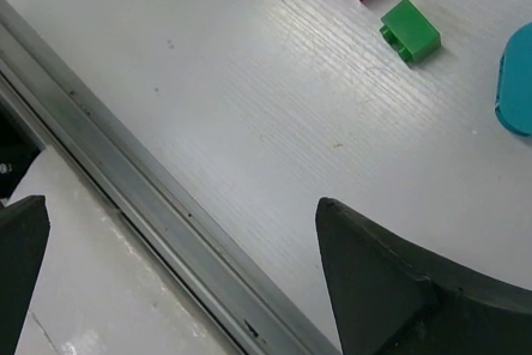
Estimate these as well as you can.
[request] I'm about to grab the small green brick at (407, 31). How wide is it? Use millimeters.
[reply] Approximately 36 mm
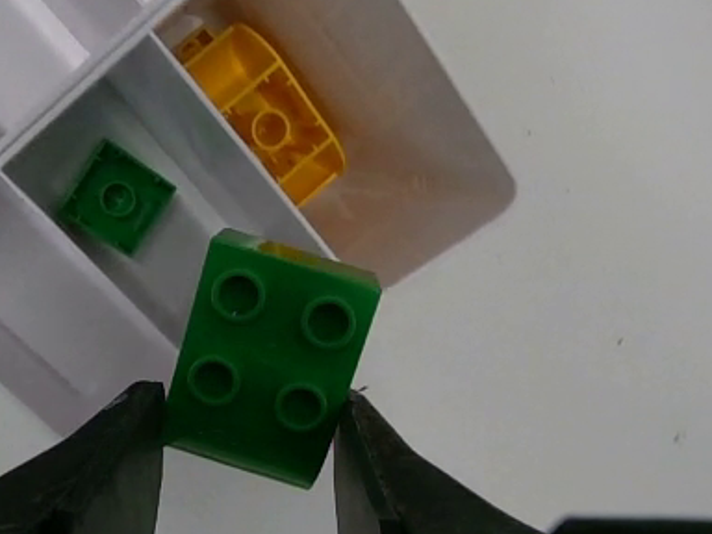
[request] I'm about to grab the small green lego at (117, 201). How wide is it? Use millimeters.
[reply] Approximately 31 mm
